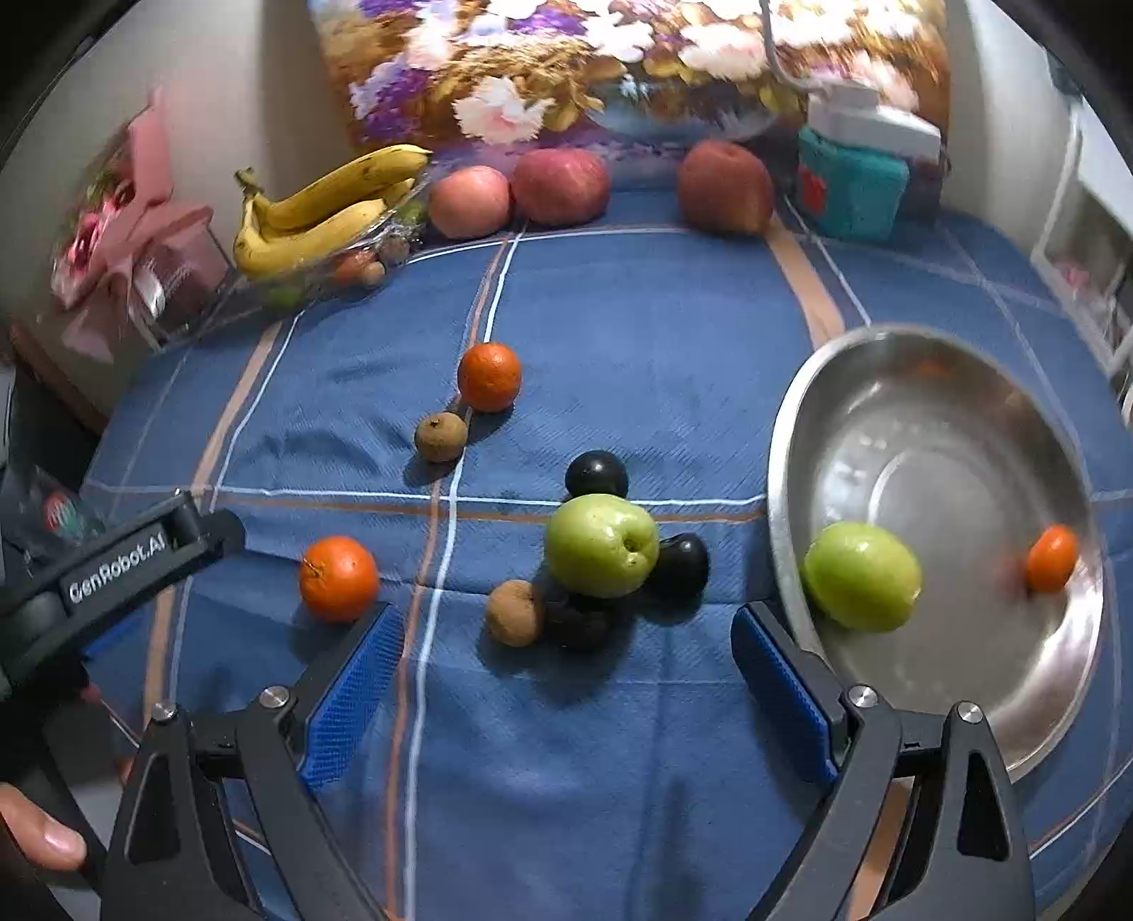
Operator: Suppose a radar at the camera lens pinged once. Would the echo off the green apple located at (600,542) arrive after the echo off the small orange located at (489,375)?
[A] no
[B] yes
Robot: A
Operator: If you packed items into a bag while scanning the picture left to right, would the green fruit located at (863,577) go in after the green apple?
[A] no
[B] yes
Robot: B
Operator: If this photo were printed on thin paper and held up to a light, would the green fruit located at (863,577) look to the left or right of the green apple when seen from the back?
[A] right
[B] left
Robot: B
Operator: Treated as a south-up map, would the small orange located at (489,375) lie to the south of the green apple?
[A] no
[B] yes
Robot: B
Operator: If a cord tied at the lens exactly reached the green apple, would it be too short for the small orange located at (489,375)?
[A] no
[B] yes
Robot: B
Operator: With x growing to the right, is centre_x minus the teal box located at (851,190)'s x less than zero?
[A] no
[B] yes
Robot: B
